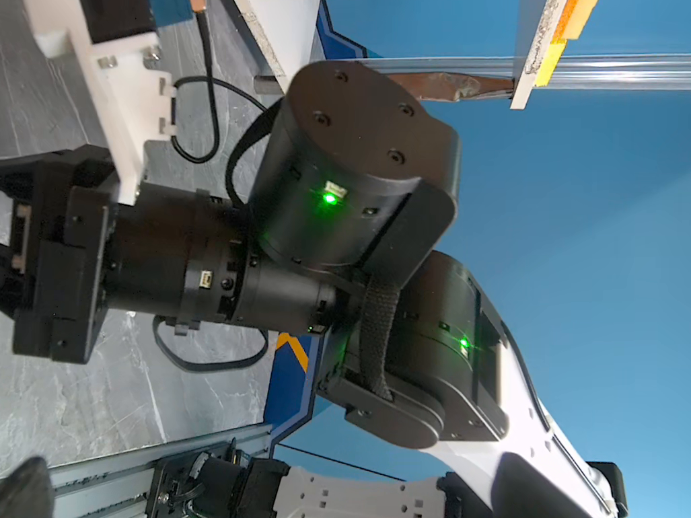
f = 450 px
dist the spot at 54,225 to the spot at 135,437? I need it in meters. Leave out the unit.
0.359
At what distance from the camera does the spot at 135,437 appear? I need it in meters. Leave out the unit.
0.446
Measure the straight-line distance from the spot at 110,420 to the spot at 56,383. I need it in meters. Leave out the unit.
0.086
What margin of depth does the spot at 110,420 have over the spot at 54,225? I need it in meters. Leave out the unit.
0.246
